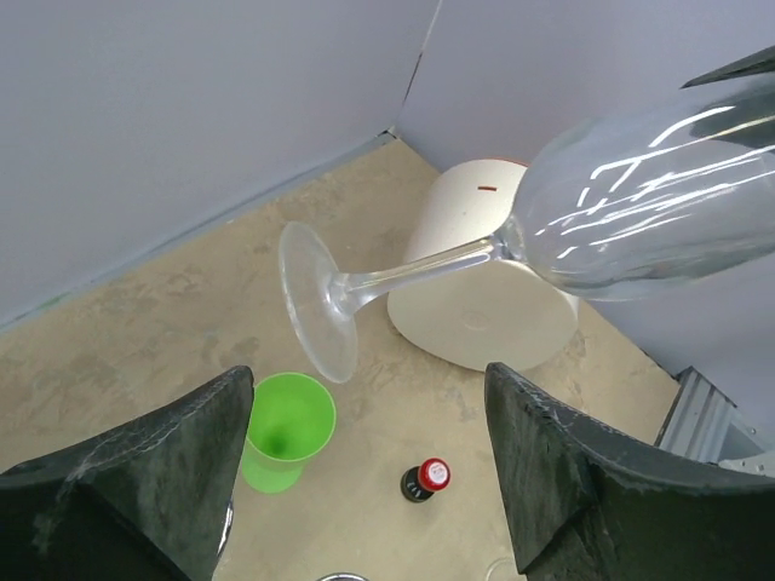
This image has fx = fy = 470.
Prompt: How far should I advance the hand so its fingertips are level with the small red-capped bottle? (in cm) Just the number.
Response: 12.1

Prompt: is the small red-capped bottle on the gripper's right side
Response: yes

